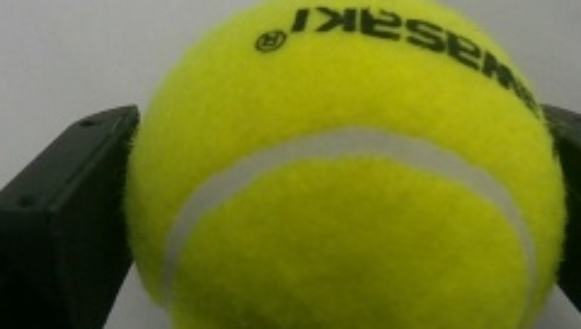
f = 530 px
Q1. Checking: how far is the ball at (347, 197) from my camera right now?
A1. Approximately 61 mm.

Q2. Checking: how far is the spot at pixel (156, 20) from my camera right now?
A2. Approximately 133 mm.

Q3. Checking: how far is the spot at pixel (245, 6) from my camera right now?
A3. Approximately 131 mm.

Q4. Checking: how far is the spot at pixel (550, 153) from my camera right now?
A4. Approximately 71 mm.

